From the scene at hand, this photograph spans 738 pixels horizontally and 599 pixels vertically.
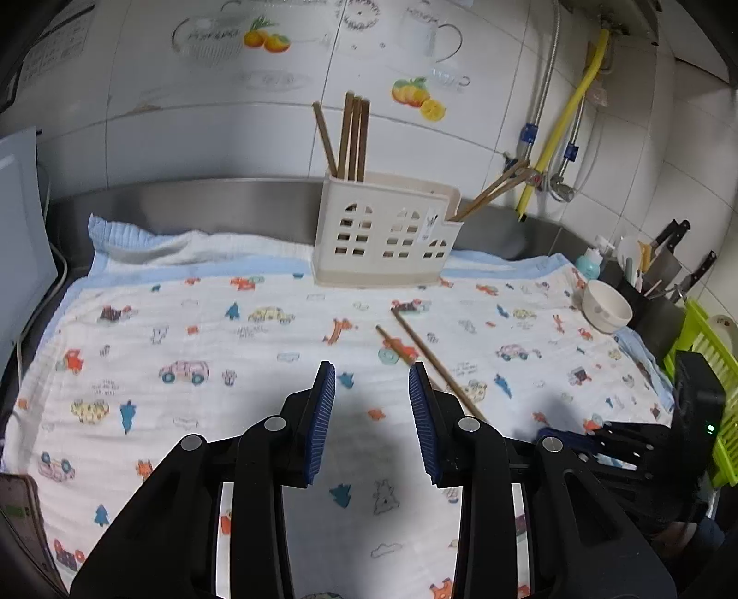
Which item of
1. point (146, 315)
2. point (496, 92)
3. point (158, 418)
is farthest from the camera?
point (496, 92)

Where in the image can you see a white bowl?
(607,306)

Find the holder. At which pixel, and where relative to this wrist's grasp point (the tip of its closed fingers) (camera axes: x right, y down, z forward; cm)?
[385,230], offset (1.7, -11.6, 20.8)

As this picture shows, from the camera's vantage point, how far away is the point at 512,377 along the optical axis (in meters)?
0.299

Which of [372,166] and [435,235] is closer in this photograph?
[435,235]

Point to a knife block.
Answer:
(659,316)

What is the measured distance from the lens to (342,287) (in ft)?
1.221

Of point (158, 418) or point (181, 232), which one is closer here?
point (158, 418)

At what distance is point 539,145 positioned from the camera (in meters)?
0.467

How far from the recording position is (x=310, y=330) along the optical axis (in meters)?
0.297

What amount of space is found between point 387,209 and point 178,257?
29.2cm

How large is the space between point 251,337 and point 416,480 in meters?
0.205

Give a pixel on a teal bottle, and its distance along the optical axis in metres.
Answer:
(589, 265), 0.503 metres

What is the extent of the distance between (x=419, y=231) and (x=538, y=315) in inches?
10.17

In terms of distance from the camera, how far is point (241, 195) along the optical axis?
343mm

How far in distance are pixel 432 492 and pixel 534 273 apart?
0.530m

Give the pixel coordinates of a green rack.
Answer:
[706, 350]

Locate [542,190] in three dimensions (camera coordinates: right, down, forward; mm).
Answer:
(394, -247, 537)

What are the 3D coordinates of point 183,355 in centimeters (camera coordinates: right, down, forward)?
(-18.1, 5.6, 22.6)

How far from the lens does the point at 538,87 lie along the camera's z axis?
380mm

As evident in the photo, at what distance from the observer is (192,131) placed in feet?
0.923

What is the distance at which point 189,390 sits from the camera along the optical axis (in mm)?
200
